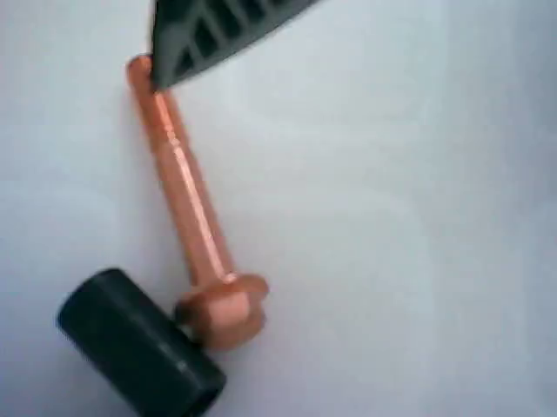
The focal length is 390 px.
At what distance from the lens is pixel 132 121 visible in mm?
201

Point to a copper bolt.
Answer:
[187,192]

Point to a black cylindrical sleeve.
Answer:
[140,343]
